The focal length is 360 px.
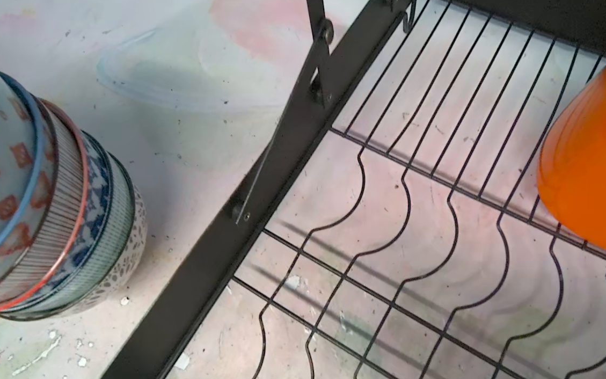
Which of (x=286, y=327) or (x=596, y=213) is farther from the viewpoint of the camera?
(x=286, y=327)

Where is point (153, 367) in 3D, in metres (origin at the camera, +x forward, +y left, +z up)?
(0.214, 0.090, -0.101)

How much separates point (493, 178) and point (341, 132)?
12.1 centimetres

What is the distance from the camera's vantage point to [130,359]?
0.638 feet

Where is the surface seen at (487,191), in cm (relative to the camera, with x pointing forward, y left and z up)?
(25.4, -13.3, -0.2)

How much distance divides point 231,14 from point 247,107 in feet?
0.370

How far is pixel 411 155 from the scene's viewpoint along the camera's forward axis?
0.277 metres

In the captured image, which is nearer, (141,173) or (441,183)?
(441,183)

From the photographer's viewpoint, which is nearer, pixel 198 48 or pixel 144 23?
pixel 198 48

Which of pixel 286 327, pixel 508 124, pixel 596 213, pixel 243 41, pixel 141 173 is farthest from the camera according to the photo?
pixel 243 41

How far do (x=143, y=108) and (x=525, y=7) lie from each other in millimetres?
329

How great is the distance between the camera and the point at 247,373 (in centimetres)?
23.6

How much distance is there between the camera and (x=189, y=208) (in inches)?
12.07

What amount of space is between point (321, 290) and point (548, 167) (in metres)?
0.166

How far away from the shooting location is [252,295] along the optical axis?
0.259m

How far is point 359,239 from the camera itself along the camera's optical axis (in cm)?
25.9

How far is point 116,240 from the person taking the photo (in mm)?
227

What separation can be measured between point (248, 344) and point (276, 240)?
7.3 cm

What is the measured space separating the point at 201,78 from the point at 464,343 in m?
0.312

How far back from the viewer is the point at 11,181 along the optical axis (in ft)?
0.570

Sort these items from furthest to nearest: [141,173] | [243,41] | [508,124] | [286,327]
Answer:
[243,41] > [141,173] > [508,124] > [286,327]

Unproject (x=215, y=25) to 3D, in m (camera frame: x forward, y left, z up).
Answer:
(0.399, 0.083, 0.146)

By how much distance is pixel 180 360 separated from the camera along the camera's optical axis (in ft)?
0.820
